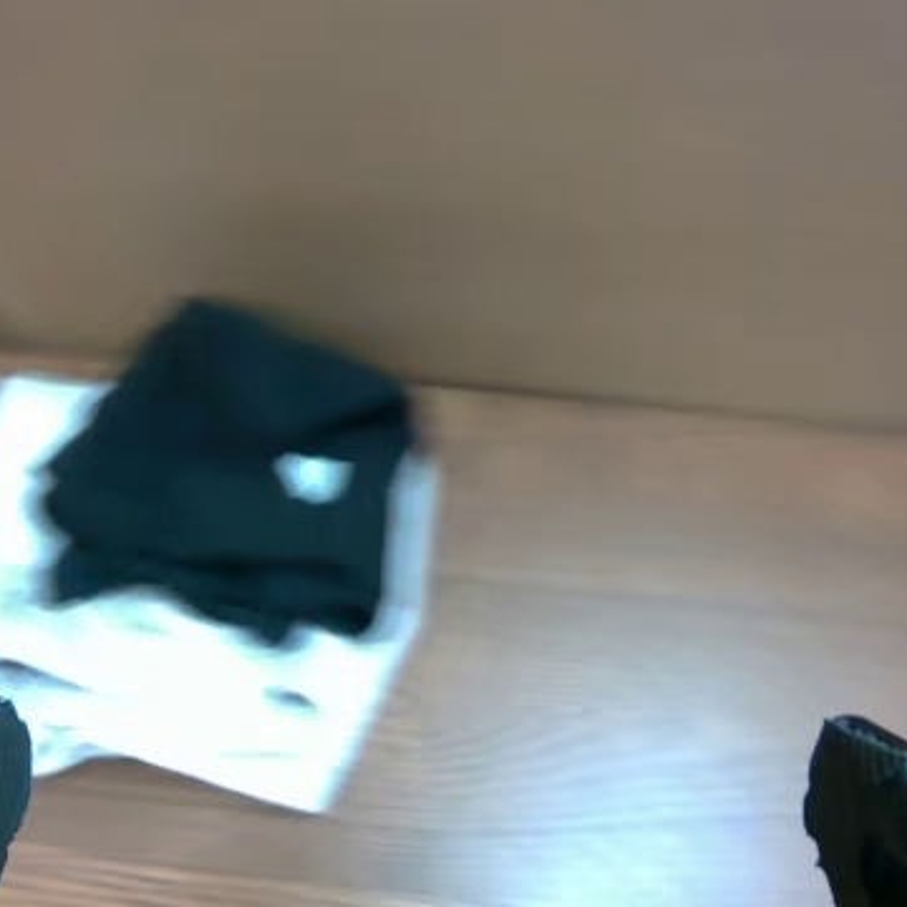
Measured left/right from the fingertips, the small white logo sits 6.5 centimetres left.
Projected onto the approach axis, the distance from the fingertips to the small white logo comes to 35.5 centimetres.
The left-right offset of the black garment seen at (172,505) with respect to the end effector is 13.7 centimetres left.
Depth-wise, along the approach, the black garment seen at (172,505) lies in front of the fingers by 32.1 centimetres.
